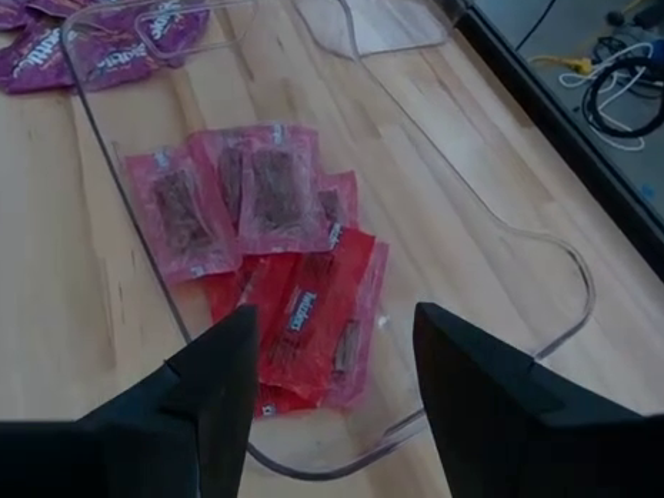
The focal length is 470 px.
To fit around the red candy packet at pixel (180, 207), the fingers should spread 2.1 inches.
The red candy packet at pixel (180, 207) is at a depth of 12.0 inches.
